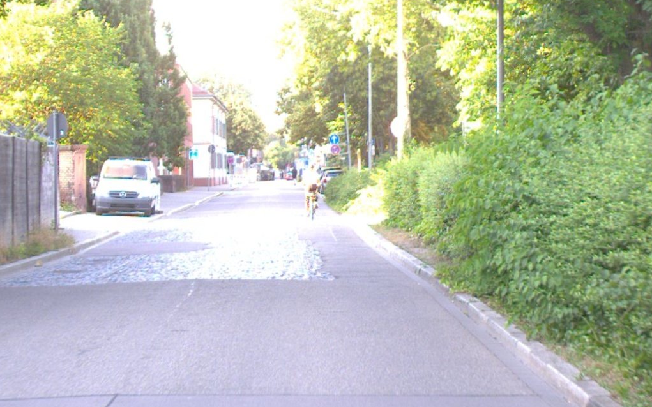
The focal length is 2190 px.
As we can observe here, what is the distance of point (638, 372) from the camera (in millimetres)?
14754

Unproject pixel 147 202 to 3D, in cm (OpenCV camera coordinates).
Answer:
(-595, -3, 7298)

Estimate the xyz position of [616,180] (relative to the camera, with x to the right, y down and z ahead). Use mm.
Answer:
(2152, -170, 16228)

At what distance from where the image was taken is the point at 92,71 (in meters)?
75.3

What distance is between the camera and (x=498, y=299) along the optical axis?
2374 centimetres

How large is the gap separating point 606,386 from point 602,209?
2.12 metres

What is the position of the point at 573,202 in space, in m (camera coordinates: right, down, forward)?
(1.99, -0.01, 17.54)

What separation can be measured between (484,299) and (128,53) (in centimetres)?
5662

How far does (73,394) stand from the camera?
15449mm

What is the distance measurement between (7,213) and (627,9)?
13.1 meters

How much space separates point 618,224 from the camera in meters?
15.9

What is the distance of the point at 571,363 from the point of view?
16391 mm

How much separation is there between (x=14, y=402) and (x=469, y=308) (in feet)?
32.7

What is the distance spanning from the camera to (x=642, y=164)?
1555 cm

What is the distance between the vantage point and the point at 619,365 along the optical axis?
51.4 feet

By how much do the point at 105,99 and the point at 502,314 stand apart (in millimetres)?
55463

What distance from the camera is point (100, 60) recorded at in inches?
3001

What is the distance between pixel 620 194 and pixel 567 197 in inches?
107
